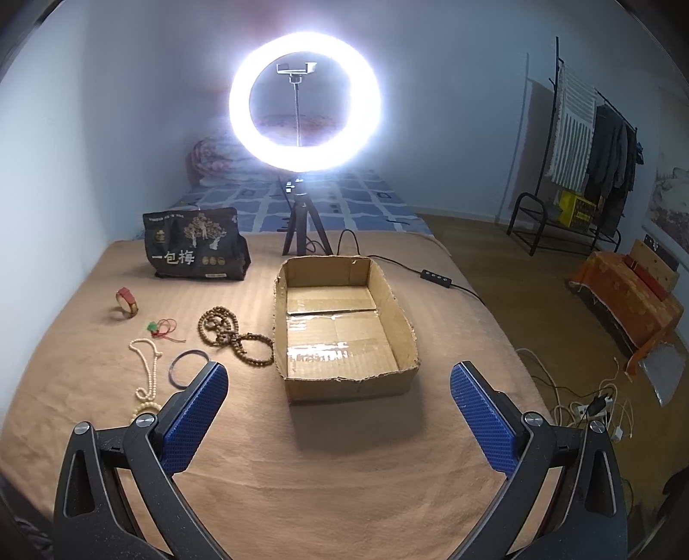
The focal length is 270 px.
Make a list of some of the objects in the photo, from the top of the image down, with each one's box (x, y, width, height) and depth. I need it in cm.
ring light: [229, 32, 152, 140], 34.9 cm
black snack bag: [143, 208, 108, 72], 47.5 cm
cardboard box: [274, 256, 145, 146], 41.1 cm
red bracelet: [115, 287, 24, 31], 37.4 cm
brown bead necklace: [198, 306, 76, 61], 39.3 cm

